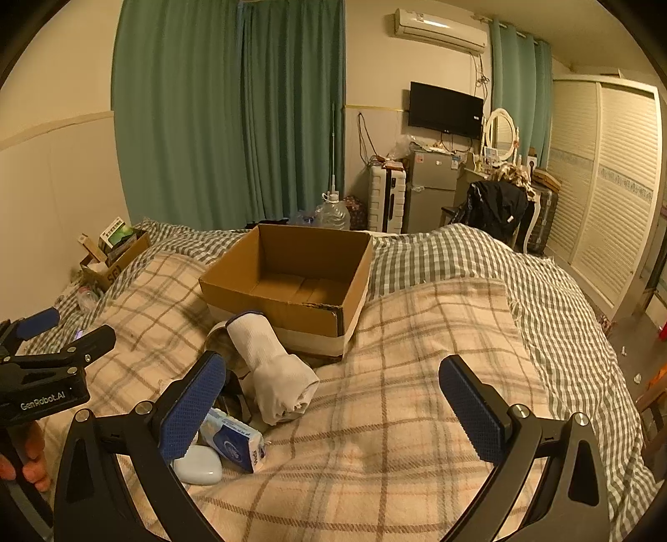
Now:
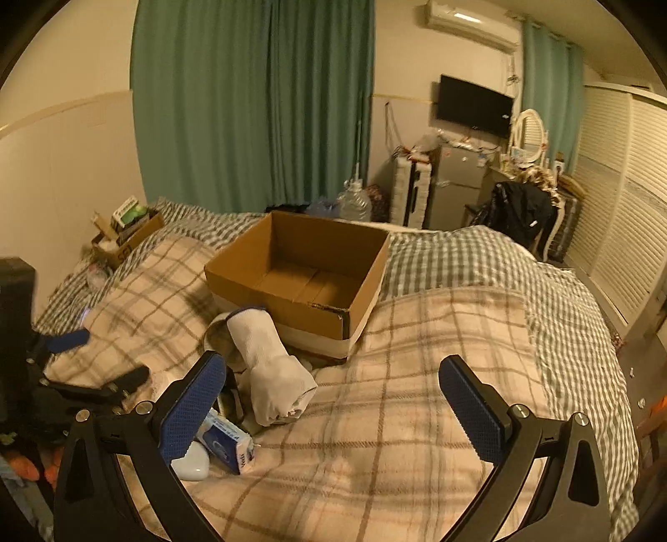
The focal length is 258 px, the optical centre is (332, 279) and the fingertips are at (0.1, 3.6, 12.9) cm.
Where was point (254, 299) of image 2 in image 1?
[251, 305]
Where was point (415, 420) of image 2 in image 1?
[415, 400]
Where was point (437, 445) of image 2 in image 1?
[440, 420]
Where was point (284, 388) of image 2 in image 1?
[288, 384]
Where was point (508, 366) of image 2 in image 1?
[497, 347]
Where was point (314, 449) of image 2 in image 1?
[323, 439]
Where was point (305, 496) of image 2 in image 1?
[322, 482]
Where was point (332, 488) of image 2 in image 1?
[347, 472]
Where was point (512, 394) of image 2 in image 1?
[503, 370]
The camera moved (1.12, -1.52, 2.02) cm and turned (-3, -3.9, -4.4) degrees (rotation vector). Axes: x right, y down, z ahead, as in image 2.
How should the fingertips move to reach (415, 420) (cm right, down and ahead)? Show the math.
In image 1: (415, 400)
Lens distortion: too large to triangulate
Depth: about 19.2 cm
Right of the camera: about 7.2 cm
Down from the camera: about 12.3 cm
Offset = (right, down, depth) - fingertips = (7.2, 12.3, 19.2) - (0.1, 3.6, 12.9) = (7.1, 8.7, 6.3) cm
Is that point where the fingertips would close? no
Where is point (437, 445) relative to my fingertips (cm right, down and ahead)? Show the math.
In image 1: (440, 420)
Lens distortion: too large to triangulate
Depth: about 16.5 cm
Right of the camera: about 8.5 cm
Down from the camera: about 13.5 cm
Offset = (right, down, depth) - fingertips = (8.5, 13.5, 16.5) - (0.1, 3.6, 12.9) = (8.4, 9.9, 3.6) cm
Is that point where the fingertips would close? no
